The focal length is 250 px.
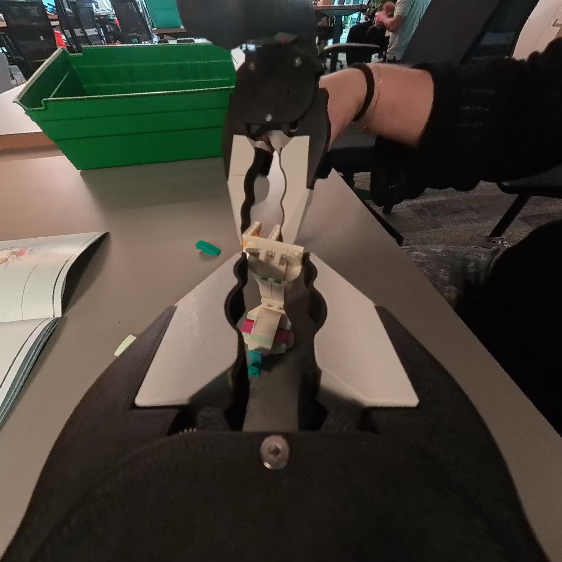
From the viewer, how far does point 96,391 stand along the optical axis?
6.4cm

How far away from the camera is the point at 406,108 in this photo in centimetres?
26.0

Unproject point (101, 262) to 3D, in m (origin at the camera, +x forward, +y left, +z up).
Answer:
(0.255, 0.185, 0.019)

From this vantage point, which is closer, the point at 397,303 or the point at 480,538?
the point at 480,538

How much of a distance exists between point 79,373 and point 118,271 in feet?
0.342

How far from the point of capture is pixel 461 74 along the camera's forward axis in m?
0.251

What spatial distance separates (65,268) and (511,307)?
438 mm

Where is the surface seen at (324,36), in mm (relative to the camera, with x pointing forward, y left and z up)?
(3872, -652, 3751)

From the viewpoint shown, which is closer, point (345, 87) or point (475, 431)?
point (475, 431)

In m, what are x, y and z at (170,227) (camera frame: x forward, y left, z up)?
(0.294, 0.131, 0.063)

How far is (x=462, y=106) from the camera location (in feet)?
0.840

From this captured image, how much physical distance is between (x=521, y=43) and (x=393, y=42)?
52.07 inches

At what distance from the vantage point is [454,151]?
0.277m

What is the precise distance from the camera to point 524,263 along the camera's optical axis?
28.1 cm

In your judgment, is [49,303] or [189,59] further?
[189,59]

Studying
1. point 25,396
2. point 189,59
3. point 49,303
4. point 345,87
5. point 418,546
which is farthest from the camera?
point 189,59

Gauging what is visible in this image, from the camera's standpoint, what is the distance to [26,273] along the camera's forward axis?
22.0cm

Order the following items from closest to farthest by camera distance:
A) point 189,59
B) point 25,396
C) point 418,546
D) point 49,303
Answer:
point 418,546 → point 25,396 → point 49,303 → point 189,59

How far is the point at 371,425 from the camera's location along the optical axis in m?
0.063

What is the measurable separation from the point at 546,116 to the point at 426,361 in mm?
332

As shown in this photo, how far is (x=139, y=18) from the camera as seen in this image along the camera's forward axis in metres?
2.929

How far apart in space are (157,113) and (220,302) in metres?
0.382

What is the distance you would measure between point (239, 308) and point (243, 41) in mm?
172
